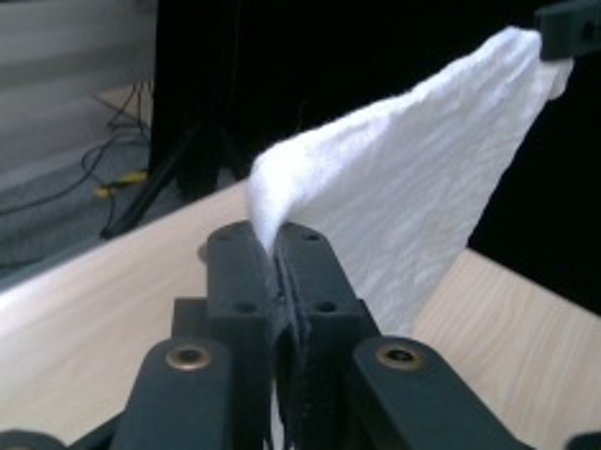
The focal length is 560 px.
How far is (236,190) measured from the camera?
682 millimetres

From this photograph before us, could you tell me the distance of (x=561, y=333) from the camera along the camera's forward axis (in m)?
0.60

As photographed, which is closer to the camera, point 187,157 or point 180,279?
point 180,279

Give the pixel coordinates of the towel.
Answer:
[410, 195]

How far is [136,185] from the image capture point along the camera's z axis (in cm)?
185.0

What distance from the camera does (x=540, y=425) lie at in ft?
1.61

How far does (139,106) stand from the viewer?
2.11m

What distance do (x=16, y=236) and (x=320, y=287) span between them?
5.294 ft

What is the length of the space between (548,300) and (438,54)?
0.67 meters

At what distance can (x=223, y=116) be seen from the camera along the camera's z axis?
1.52 m

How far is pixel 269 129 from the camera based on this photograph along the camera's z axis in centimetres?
146.9

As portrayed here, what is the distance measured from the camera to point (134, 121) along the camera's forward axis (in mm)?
2137

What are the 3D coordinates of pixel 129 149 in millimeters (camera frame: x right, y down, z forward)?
(-646, -285, 2025)

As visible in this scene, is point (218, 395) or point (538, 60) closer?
point (218, 395)

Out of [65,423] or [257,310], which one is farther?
[65,423]

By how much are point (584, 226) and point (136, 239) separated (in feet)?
3.03

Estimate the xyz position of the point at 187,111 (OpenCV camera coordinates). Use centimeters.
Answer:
(-32.3, -32.5, 156.1)

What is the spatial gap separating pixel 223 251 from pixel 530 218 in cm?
119.8
